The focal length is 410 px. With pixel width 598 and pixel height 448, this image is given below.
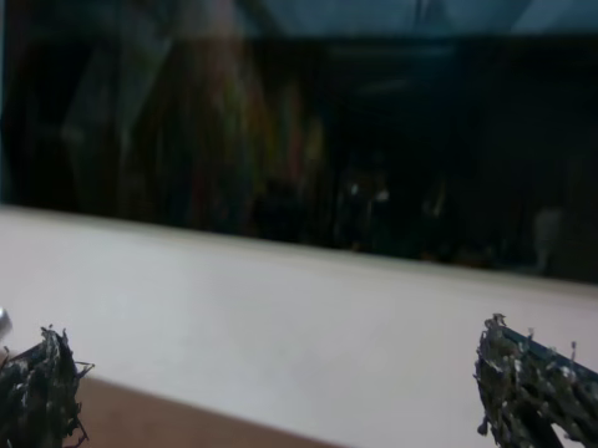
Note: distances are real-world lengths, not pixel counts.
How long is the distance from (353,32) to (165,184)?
1.688 ft

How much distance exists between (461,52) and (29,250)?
3.489 feet

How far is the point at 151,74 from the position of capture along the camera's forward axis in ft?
2.97

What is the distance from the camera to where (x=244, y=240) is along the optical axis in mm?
858

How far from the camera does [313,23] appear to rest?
2.646ft

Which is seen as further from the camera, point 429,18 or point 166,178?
point 166,178

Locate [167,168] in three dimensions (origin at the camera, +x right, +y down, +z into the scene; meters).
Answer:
(-0.303, -0.127, 0.909)

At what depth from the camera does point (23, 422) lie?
0.244 feet

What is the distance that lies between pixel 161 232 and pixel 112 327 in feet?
0.85

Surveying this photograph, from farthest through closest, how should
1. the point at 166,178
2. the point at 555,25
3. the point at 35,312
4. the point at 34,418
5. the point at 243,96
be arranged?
the point at 35,312, the point at 166,178, the point at 243,96, the point at 555,25, the point at 34,418

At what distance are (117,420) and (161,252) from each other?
0.36 meters

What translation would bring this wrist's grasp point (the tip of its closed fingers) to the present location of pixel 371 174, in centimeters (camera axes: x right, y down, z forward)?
(14.7, -13.0, 70.0)

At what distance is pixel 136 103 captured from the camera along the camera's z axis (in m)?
0.92

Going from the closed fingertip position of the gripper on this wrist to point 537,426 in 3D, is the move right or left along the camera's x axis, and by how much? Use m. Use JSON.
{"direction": "right", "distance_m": 0.048}

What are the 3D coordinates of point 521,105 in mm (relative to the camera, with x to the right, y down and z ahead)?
(381, -205, 722)

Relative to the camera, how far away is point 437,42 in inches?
29.55

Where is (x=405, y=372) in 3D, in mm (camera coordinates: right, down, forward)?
(199, 281, 778)

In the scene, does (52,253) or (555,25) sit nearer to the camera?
(555,25)

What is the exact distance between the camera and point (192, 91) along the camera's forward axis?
883 mm

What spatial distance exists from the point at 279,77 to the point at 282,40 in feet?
0.25

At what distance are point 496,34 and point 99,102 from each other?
33.88 inches

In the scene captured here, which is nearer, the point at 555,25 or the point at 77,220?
the point at 555,25

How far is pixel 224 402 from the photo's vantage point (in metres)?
0.87

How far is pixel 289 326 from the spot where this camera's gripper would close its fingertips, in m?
0.75

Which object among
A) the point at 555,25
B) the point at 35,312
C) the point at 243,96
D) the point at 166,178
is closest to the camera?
the point at 555,25

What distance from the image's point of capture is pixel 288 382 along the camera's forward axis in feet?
2.73

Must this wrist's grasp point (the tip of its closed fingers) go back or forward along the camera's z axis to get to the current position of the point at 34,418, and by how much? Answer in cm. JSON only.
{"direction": "back", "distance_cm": 1.7}
